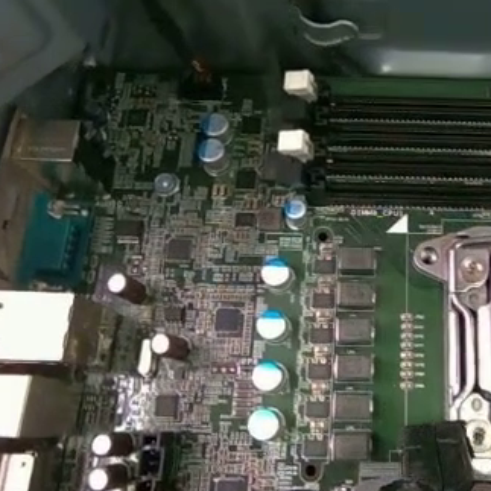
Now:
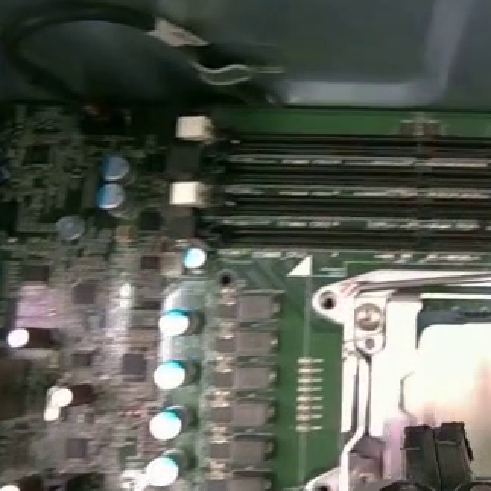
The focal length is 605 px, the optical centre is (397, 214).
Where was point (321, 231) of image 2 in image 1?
[419, 188]
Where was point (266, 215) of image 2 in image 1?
[363, 174]
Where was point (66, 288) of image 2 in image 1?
[160, 243]
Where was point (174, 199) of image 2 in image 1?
[281, 146]
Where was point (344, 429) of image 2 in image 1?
[451, 384]
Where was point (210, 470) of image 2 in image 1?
[309, 430]
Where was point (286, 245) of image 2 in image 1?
[382, 203]
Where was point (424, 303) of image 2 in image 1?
out of view
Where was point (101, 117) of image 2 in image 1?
[203, 76]
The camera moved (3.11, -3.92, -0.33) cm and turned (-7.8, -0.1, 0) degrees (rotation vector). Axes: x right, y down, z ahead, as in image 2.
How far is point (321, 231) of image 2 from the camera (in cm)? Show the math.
Match in image 1: (419, 188)
Lens distortion: small
Corrected for the turn = (419, 188) rotated by (7.8, 0.1, 0) degrees = (420, 104)
Shift in y = 104 - 231 = -127 px
Pixels from centre = 104 - 214 = -110 px
Depth = (focal length * move down - pixels from centre * move ahead) / shift = (605 * (-3.92) - (-110) * (-0.33)) / (-127) = (-2371.6 - 36.3) / (-127) = -2407.9 / (-127) = 19.0 cm
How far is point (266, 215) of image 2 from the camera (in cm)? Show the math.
Match in image 1: (363, 174)
Lens distortion: small
Corrected for the turn = (363, 174) rotated by (7.8, 0.1, 0) degrees = (363, 90)
Shift in y = 90 - 215 = -125 px
Pixels from centre = 90 - 214 = -124 px
Depth = (focal length * move down - pixels from centre * move ahead) / shift = (605 * (-3.92) - (-124) * (-0.33)) / (-125) = (-2371.6 - 40.92) / (-125) = -2412.52 / (-125) = 19.3 cm
